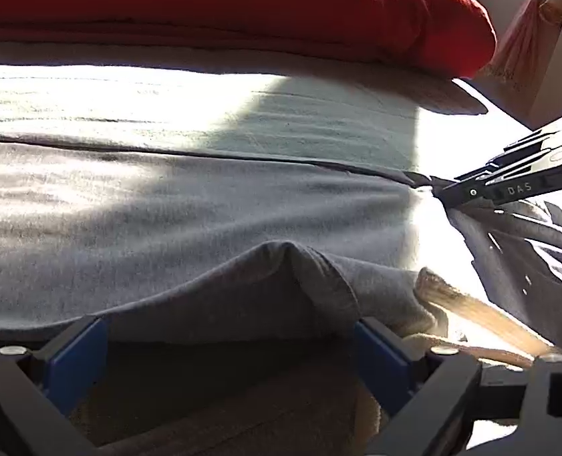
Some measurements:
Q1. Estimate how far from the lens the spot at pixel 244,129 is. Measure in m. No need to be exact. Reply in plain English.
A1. From the viewpoint of this photo, the spot at pixel 244,129 is 0.45 meters away.

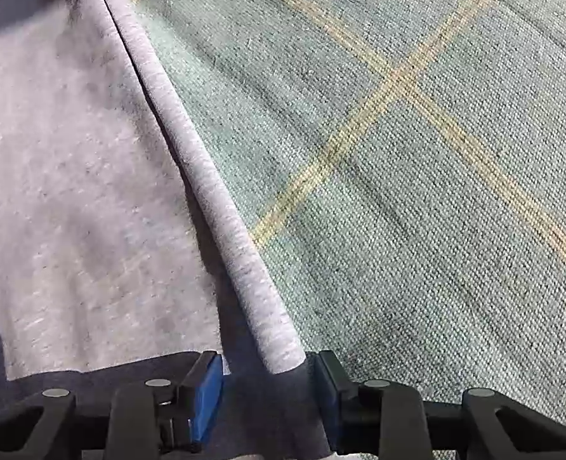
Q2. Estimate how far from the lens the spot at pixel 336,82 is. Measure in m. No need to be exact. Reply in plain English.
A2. From the viewpoint of this photo, the spot at pixel 336,82 is 0.17 meters away.

